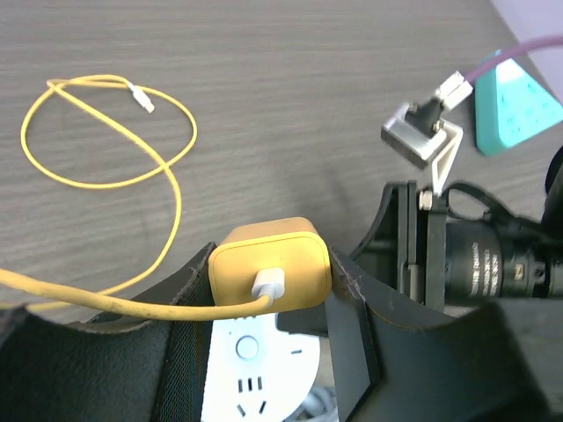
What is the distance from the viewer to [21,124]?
0.908 ft

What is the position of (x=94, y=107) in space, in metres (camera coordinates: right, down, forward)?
(-0.165, -0.093, 0.301)

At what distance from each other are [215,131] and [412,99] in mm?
252

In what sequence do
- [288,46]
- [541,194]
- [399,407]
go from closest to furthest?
1. [399,407]
2. [288,46]
3. [541,194]

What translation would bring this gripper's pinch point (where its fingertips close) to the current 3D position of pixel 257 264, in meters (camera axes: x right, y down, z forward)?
(-0.005, 0.000, -0.029)

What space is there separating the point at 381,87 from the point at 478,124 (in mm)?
132

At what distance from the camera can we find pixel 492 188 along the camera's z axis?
404 mm

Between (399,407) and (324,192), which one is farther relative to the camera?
(324,192)

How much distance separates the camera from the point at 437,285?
0.637 feet

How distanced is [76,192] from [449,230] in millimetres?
271

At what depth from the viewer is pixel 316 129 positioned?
0.362m

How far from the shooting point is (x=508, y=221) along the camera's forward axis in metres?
0.208

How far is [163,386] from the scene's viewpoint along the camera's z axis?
0.072 meters

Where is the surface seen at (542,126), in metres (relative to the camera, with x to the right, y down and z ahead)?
(0.324, -0.108, 0.425)

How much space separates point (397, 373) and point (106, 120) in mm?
313

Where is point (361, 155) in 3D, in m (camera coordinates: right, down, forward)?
(0.084, -0.061, 0.366)

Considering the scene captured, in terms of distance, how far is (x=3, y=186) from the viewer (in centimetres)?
25.5

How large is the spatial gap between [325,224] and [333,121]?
0.401 feet

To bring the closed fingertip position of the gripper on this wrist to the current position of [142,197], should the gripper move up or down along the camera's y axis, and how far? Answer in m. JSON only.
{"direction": "up", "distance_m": 0.031}

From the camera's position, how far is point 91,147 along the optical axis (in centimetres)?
28.6

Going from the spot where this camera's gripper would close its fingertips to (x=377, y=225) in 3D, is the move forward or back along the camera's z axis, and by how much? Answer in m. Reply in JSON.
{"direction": "forward", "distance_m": 0.058}

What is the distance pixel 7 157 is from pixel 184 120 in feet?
0.461

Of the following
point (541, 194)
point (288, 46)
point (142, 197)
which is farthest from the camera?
point (541, 194)

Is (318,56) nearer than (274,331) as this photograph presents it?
No

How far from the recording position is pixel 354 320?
94mm

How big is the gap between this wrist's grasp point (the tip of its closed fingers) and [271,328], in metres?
0.108

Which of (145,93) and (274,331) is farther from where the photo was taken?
(145,93)
